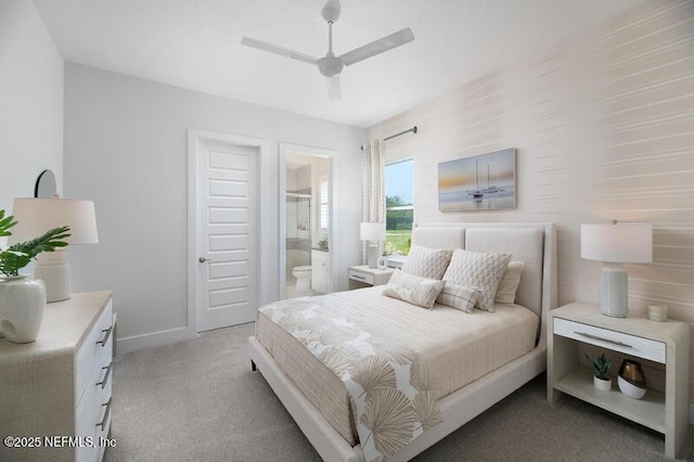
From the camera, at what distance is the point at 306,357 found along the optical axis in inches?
66.9

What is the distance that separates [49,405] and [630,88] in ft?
11.8

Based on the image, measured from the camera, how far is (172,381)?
2.41m

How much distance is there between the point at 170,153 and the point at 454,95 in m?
3.16

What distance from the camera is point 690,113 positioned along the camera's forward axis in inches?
74.2

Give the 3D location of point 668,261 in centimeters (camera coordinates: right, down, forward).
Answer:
(214, 21, 197)

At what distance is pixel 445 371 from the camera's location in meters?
1.66

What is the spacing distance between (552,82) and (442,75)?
962 mm

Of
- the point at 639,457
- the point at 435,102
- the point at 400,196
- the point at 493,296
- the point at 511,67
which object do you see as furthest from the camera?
the point at 400,196

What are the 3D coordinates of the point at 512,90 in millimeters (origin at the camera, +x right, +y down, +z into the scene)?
(1558, -1323, 2789)

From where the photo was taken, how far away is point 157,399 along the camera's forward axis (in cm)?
215

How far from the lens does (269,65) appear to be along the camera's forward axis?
2773 mm

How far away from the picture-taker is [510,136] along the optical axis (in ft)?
9.27

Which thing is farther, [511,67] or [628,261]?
[511,67]

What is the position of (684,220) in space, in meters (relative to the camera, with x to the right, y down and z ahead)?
(2.18, -0.07, 1.91)

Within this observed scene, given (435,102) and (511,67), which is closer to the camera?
(511,67)

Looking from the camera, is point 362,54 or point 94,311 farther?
point 362,54

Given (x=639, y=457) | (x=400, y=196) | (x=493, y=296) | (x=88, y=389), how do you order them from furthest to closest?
(x=400, y=196) > (x=493, y=296) > (x=639, y=457) > (x=88, y=389)

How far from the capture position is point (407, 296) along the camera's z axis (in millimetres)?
2500

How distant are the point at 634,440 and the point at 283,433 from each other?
6.86 ft

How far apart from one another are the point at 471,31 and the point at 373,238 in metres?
2.37

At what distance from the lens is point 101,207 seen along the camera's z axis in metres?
2.85

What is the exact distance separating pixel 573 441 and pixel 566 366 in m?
0.65
